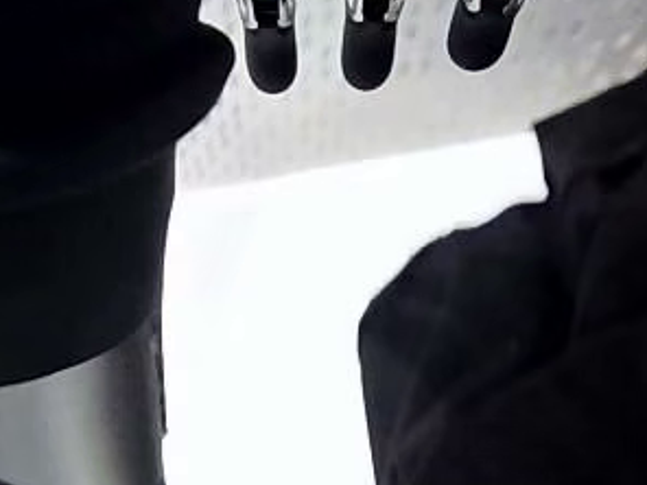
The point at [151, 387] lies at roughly 0.074 m from the camera.
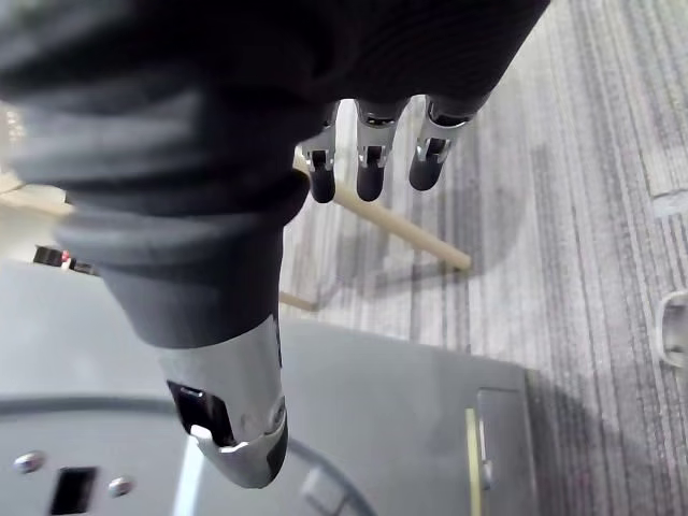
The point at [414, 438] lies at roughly 0.266 m from the camera.
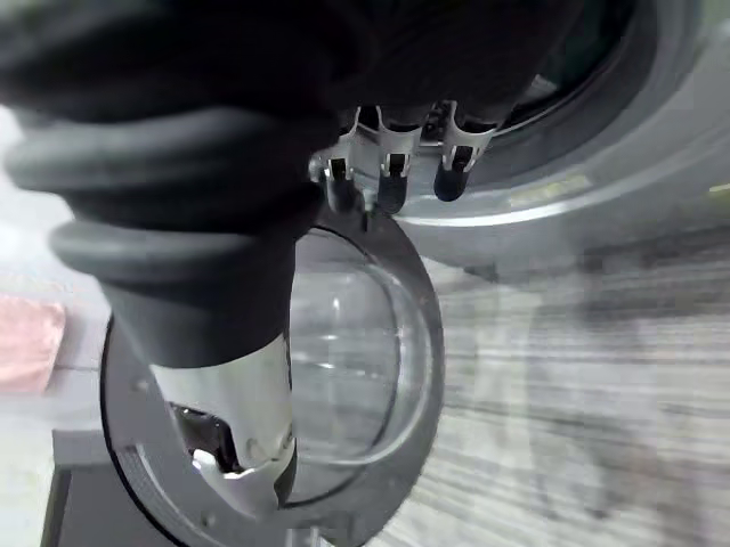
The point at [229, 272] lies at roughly 0.075 m from the camera.
